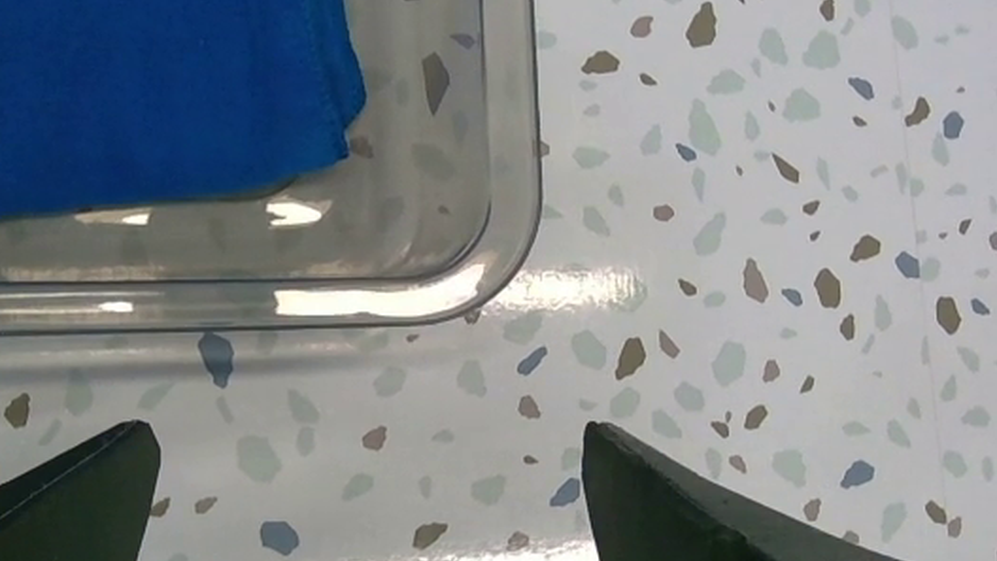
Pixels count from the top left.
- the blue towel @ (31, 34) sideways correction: 13.0 cm left.
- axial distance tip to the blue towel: 17.8 cm.
